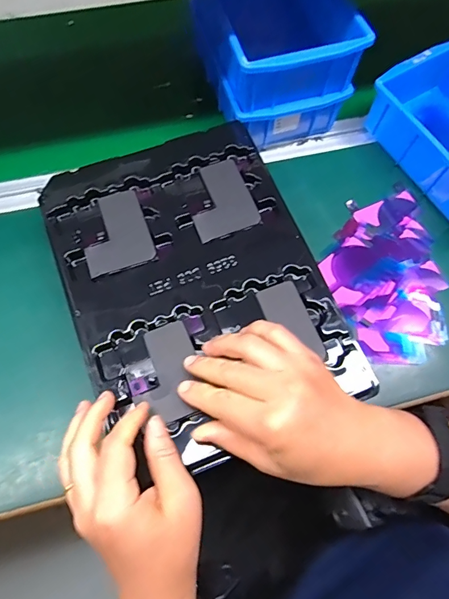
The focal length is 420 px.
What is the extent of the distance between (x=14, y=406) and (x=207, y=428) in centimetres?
20.2

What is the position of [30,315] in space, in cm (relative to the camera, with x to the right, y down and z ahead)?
(-19.0, 1.5, 41.3)

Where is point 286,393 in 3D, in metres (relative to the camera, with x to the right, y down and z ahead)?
(0.039, 0.059, 0.265)

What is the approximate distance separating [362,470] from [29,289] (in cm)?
34.4

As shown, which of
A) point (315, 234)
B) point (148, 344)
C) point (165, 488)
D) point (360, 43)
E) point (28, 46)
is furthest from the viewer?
point (28, 46)

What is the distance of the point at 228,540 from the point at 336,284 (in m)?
0.281

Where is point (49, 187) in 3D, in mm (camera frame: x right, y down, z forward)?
(-163, -105, 392)

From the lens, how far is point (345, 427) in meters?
0.275

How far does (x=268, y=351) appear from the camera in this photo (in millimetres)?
291

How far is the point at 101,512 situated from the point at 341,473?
15.5 cm

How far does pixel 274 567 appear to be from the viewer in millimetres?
426

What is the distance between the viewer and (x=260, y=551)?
1.408ft

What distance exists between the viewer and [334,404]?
0.907 ft

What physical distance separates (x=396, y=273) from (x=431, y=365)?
0.120 m

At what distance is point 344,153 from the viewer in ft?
1.661

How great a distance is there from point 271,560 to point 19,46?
0.717m

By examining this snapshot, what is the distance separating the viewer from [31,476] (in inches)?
14.33

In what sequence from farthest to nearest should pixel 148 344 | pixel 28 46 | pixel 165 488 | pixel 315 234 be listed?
pixel 28 46 → pixel 315 234 → pixel 148 344 → pixel 165 488

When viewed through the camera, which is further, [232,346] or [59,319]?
[59,319]

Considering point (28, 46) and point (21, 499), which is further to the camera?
point (28, 46)

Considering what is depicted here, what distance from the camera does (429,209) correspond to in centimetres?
47.6

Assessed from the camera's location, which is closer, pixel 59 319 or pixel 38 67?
pixel 59 319

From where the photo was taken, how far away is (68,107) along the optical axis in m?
0.628
